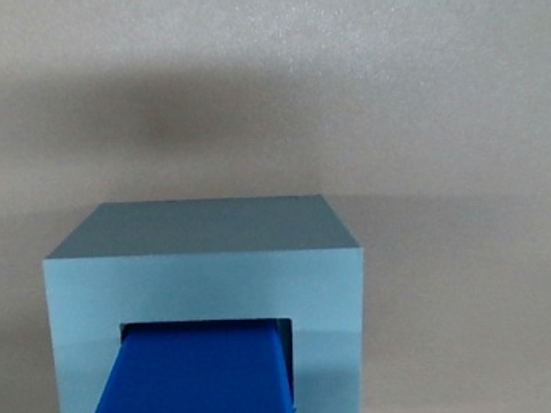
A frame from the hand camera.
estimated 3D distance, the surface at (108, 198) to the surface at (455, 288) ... 14.7cm
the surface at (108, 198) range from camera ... 24.4cm
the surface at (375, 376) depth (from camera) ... 26.6cm
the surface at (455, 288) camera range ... 26.0cm
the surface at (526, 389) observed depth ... 27.1cm
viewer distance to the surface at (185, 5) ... 23.2cm
